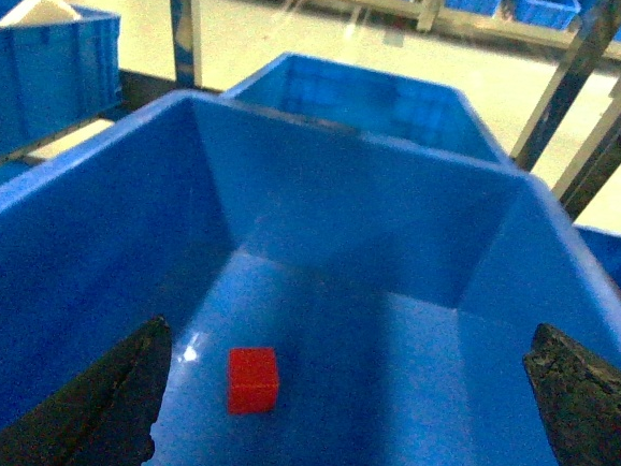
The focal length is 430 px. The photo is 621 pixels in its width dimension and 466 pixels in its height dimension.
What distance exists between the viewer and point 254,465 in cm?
30.6

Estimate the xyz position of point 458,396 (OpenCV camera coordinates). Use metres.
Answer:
(0.133, 0.148, 0.386)

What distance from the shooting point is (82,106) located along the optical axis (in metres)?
0.75

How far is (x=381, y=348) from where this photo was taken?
41.9cm

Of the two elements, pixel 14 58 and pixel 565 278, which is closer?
pixel 565 278

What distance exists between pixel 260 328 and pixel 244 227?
120mm

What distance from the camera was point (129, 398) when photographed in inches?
3.11

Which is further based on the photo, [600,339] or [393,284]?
[393,284]

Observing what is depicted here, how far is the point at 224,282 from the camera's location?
453 millimetres

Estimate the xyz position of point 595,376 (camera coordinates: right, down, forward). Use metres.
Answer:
(0.053, 0.027, 0.079)

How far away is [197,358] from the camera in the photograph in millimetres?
372

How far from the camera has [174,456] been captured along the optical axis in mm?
300

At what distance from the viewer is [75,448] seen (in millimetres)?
65

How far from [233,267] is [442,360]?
0.772 feet

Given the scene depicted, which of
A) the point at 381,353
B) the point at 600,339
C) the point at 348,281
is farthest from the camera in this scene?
the point at 348,281

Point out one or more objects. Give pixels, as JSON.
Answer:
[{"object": "crate", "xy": [89, 248]}]

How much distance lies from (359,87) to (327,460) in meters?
0.64

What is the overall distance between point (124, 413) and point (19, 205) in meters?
0.20
